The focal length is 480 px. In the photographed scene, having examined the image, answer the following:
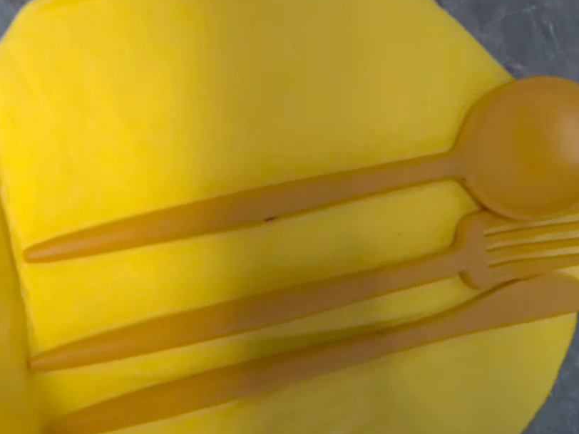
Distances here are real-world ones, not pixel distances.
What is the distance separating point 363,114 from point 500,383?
9.6cm

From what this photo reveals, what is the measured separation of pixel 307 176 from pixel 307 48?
3.4 centimetres

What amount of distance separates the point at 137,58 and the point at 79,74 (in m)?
0.016

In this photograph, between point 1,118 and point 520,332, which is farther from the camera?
point 520,332

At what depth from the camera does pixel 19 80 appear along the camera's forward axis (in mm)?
105

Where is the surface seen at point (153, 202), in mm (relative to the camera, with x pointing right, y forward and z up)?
(-36, 121, 4)

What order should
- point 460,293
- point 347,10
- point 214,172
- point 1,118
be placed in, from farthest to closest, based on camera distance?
point 460,293 > point 347,10 > point 214,172 > point 1,118

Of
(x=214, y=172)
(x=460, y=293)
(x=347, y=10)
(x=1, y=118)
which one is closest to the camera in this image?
(x=1, y=118)

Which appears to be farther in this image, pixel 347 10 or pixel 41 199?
pixel 347 10

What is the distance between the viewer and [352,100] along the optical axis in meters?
0.154

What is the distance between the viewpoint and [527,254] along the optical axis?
18.3 centimetres

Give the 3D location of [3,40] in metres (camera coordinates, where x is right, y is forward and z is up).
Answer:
(-0.069, 0.105, 0.041)

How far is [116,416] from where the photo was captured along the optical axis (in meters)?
0.115

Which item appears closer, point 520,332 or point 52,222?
point 52,222

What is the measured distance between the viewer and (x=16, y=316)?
10.3cm

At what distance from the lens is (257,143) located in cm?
13.7

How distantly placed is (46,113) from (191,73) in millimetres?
39

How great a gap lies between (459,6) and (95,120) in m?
0.126

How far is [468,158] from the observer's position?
0.172 m

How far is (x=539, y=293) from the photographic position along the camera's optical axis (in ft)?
0.619

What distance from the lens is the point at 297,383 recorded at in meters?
0.143

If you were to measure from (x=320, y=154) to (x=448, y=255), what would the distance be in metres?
0.053

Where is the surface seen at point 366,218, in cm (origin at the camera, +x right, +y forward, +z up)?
(2.0, 15.6, -0.1)
